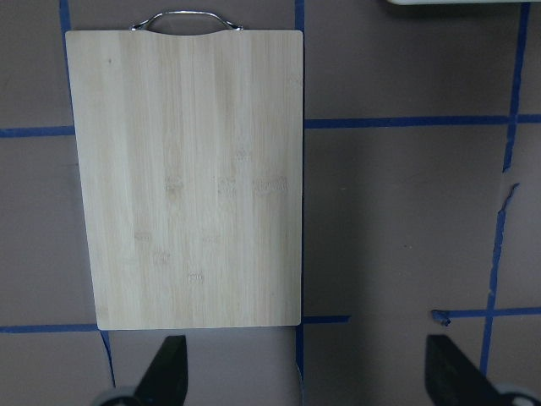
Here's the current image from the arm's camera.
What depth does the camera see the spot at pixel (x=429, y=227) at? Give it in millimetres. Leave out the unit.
463
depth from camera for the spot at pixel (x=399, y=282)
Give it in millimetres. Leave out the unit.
479
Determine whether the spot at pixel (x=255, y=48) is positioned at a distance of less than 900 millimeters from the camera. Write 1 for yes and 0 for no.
1
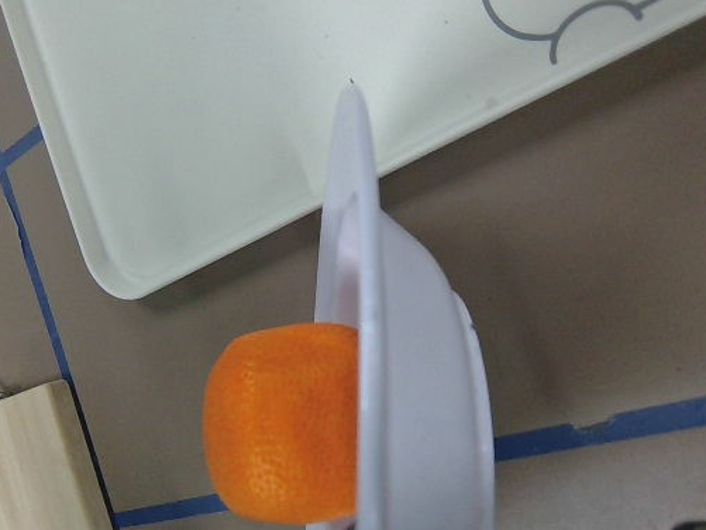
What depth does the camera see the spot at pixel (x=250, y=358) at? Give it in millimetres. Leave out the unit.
201
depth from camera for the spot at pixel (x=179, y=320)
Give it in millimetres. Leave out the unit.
349
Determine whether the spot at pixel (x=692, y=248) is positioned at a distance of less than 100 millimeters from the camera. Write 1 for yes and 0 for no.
0
